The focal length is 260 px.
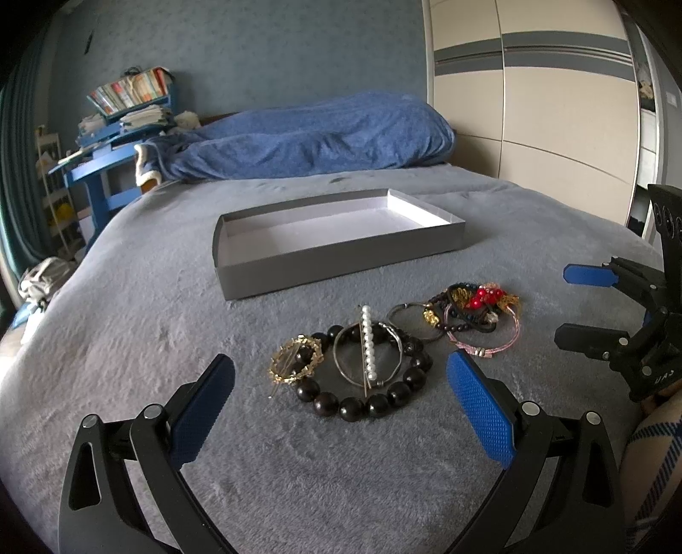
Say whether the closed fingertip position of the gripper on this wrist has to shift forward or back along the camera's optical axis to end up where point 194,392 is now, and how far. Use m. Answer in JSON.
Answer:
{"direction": "back", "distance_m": 0.055}

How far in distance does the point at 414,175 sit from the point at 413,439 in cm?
85.6

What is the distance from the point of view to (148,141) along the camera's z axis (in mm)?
742

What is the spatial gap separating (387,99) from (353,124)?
0.876ft

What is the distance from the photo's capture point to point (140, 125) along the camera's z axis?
0.81 m

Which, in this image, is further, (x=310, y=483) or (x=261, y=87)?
(x=261, y=87)

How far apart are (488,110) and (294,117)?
1.23m

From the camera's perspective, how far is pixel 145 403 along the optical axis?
0.13 meters

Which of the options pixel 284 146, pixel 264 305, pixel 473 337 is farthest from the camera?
pixel 284 146

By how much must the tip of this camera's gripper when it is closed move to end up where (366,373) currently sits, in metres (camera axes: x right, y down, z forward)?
(0.016, 0.023, 0.025)

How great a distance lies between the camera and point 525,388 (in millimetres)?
132

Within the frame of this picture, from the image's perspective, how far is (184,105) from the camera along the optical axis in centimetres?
123.0

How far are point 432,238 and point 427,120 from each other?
986 millimetres

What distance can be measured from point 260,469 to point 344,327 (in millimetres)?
117

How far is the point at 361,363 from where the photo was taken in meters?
0.17

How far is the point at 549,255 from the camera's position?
0.30 meters

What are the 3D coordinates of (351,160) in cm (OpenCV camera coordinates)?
(4.0, -48.3, 97.5)

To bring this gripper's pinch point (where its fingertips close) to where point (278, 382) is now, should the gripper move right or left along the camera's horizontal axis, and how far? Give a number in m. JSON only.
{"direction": "left", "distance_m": 0.039}

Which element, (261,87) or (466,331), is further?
(261,87)

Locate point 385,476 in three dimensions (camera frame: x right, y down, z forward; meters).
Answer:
(0.021, 0.094, 0.100)

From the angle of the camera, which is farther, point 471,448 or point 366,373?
point 366,373

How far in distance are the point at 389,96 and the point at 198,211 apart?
3.693 ft

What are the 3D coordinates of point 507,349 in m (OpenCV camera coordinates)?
(0.125, 0.051, 0.165)

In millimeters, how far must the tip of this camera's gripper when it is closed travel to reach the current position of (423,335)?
85

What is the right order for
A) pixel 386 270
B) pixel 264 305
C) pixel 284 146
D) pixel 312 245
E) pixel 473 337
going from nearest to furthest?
pixel 473 337, pixel 264 305, pixel 386 270, pixel 312 245, pixel 284 146

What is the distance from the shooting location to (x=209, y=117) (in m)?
1.32

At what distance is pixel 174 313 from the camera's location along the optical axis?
0.22 metres
